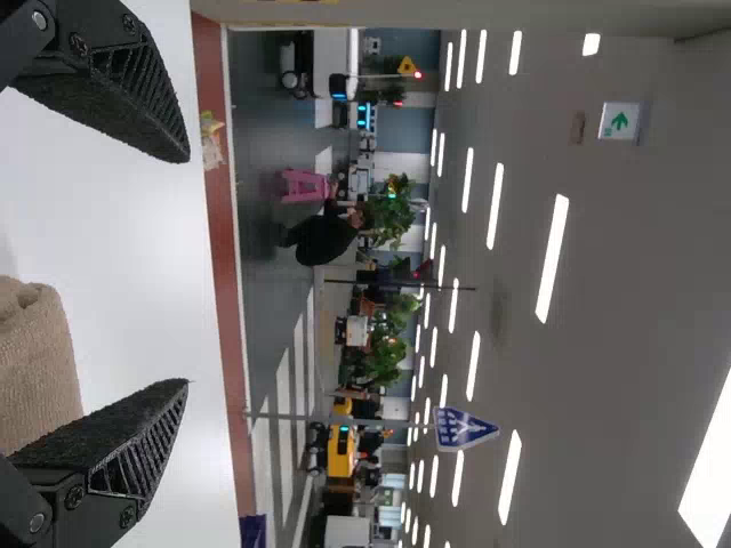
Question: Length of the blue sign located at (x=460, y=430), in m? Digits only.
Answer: 0.50

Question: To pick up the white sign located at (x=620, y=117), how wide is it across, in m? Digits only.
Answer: 0.23

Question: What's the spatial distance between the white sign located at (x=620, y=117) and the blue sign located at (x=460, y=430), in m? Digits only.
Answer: 2.50

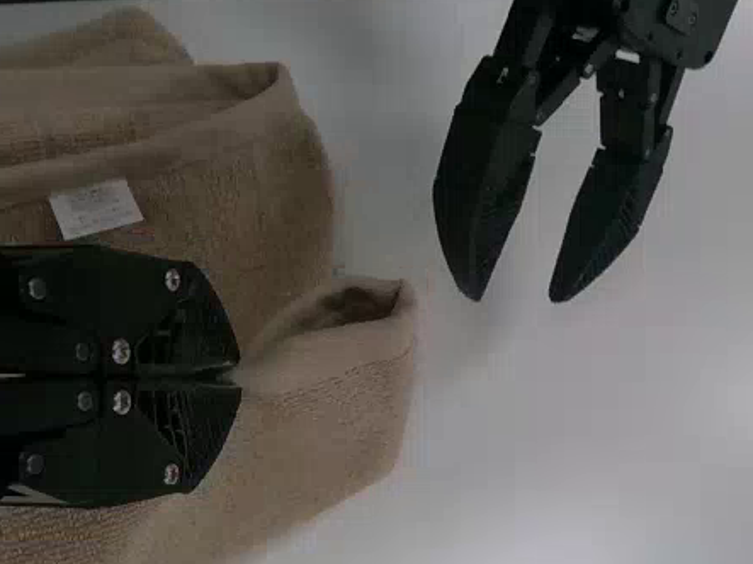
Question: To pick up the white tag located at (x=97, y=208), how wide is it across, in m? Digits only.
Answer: 0.02

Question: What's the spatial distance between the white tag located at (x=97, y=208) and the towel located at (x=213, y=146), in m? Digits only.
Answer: 0.05

